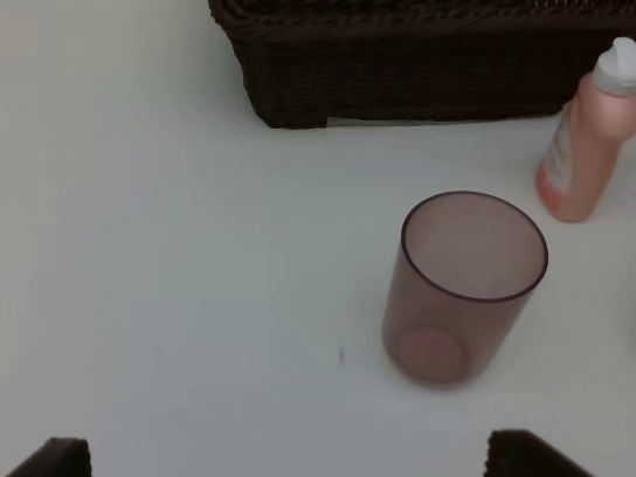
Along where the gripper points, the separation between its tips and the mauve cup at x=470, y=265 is 0.25 metres.
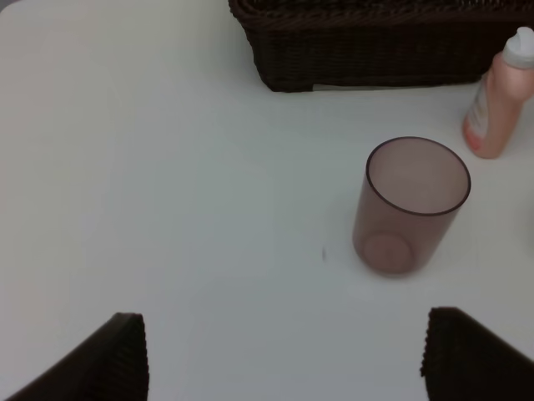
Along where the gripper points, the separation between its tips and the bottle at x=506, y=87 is 0.32 metres.
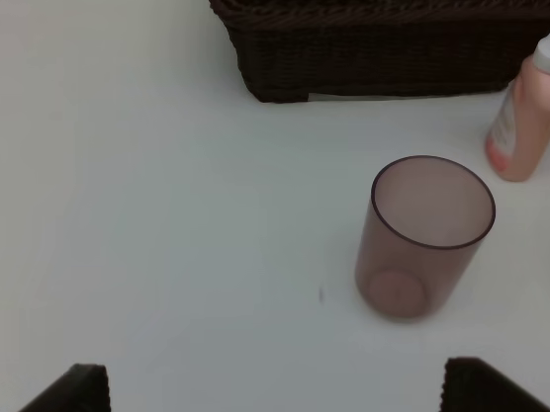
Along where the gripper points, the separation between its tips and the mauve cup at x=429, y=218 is 0.25 metres.
